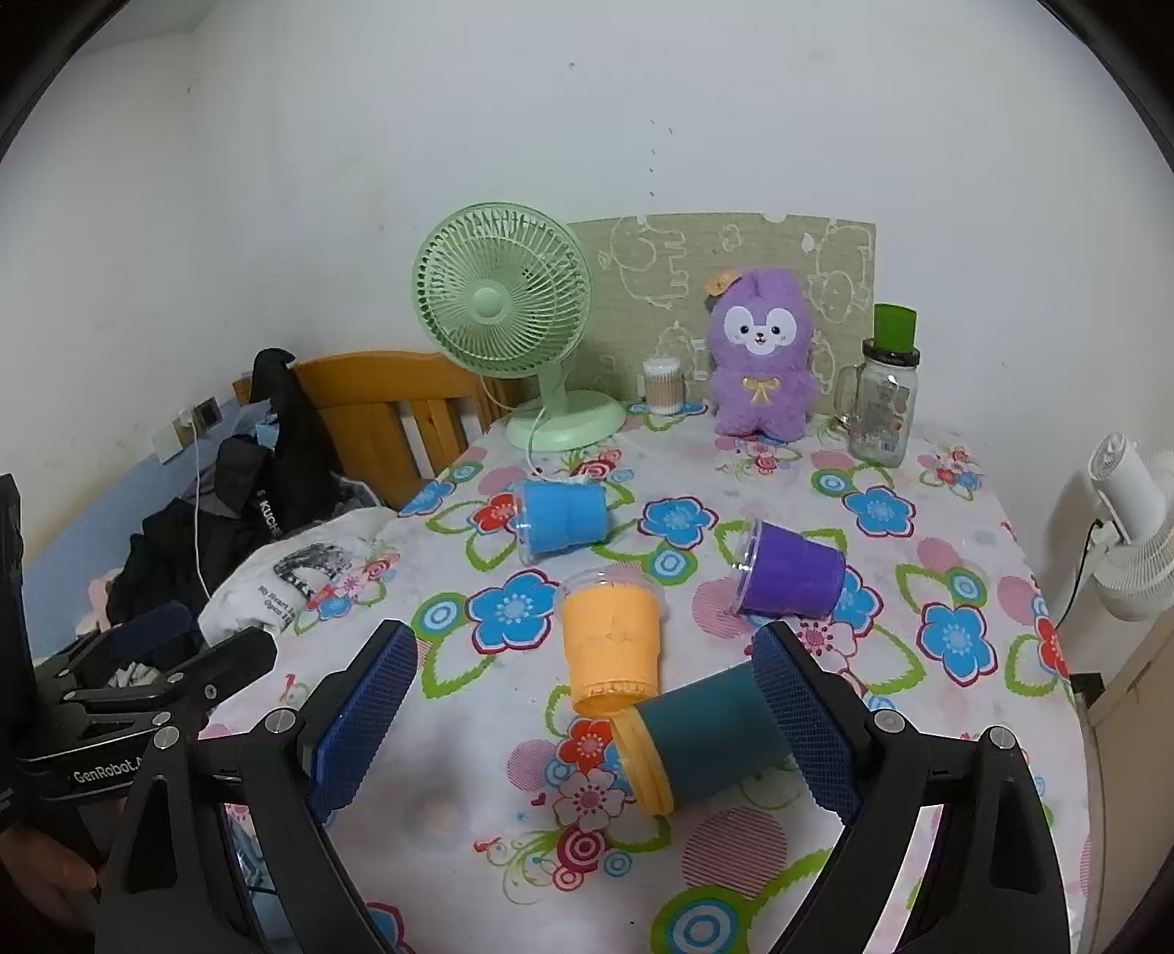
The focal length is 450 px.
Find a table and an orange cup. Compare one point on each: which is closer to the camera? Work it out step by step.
Table: pixel (734, 843), depth ≈ 18.6 cm
Orange cup: pixel (608, 638), depth ≈ 26.0 cm
Comparison: 18.6 < 26.0
Closer to the camera: table
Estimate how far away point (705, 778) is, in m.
0.189
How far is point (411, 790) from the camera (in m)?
0.236
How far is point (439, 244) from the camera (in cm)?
42.9
